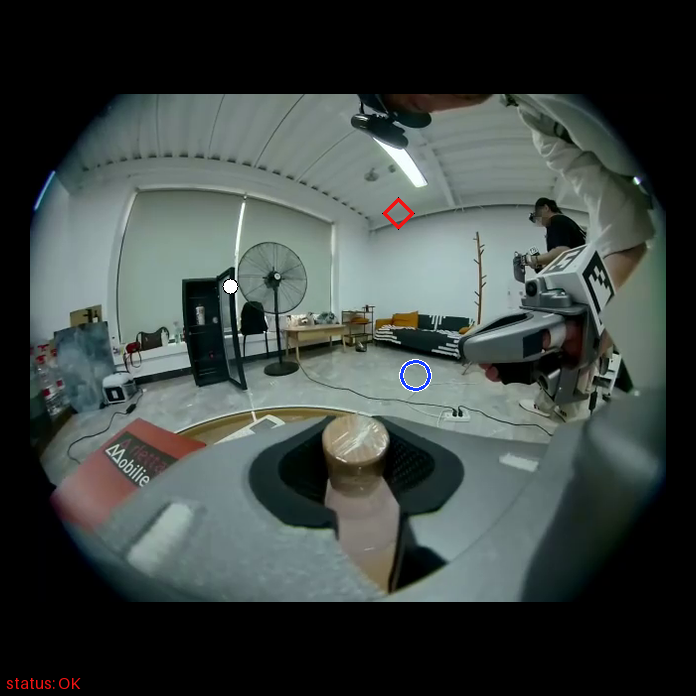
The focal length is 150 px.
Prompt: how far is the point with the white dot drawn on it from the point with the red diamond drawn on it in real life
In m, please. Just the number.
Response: 3.41

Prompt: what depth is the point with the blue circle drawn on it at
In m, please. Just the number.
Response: 1.58

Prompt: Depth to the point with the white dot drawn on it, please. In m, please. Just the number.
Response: 0.93

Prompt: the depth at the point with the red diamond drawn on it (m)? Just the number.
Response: 2.48

